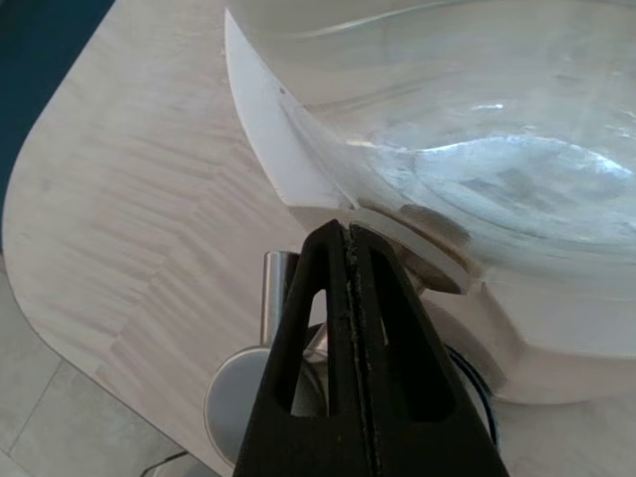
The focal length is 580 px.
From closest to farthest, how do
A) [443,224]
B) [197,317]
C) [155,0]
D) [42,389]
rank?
[443,224], [197,317], [155,0], [42,389]

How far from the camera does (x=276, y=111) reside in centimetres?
15.1

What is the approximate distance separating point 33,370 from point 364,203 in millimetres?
1335

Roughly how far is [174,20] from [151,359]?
0.28 m

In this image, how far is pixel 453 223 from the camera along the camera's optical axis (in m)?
0.13

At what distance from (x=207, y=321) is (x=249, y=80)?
0.27 metres

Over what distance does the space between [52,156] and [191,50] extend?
0.15 m

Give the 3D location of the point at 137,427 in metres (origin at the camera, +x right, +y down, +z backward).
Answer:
(-0.375, 0.390, -1.156)

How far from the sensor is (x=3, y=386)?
126.5cm

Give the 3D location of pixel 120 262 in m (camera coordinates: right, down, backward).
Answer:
(-0.151, 0.018, -0.431)

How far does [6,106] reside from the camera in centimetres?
89.5

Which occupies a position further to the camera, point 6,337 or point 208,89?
point 6,337

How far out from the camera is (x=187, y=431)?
1.247ft

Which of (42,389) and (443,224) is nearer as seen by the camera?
(443,224)

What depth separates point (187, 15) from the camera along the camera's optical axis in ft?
1.59

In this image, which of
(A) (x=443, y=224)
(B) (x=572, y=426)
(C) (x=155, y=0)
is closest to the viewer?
(A) (x=443, y=224)

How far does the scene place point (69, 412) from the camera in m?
1.21

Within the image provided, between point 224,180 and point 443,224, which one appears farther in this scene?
point 224,180

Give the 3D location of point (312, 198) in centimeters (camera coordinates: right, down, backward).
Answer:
(-0.2, -0.9, -13.7)

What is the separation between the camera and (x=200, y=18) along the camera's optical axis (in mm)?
481

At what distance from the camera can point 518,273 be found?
0.13 metres

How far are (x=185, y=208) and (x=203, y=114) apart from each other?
78mm
